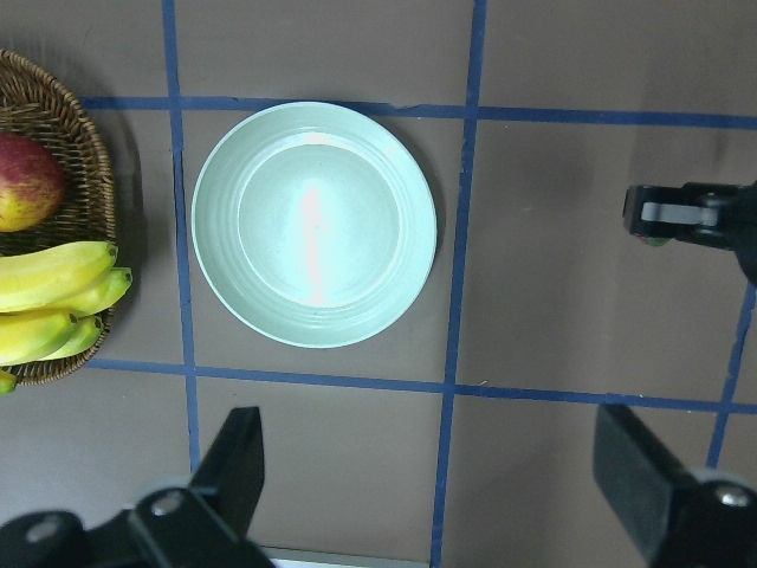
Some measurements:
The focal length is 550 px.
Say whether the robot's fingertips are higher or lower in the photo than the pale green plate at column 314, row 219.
Lower
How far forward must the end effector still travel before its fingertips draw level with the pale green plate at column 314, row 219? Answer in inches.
12.1in
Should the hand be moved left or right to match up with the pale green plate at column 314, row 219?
Left
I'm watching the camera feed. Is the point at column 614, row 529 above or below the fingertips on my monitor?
Below
